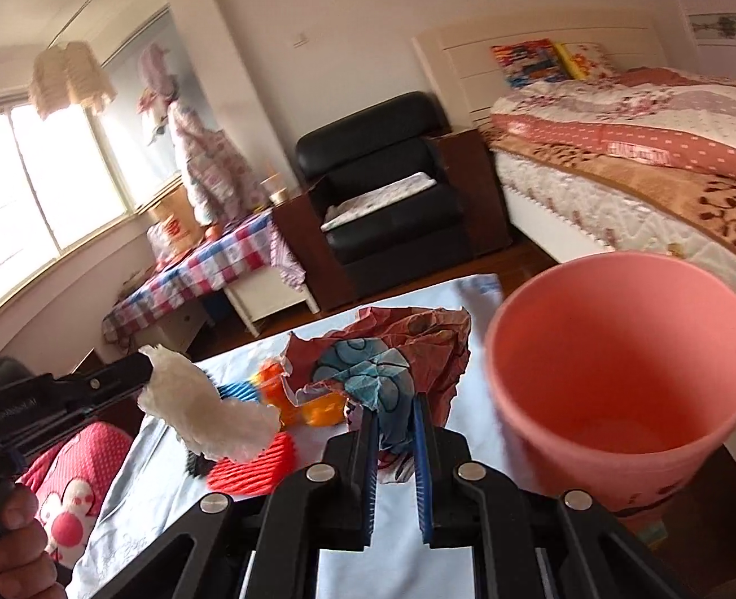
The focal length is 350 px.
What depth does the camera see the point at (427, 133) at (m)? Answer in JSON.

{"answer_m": 1.683}

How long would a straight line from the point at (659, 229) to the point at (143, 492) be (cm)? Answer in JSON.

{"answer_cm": 88.9}

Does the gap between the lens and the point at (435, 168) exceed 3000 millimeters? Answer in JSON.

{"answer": false}

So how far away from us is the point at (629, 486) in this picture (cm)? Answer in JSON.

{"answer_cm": 14.0}

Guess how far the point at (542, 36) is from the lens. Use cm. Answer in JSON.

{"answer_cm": 137.6}

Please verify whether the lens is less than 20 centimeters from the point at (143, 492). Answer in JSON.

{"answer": false}

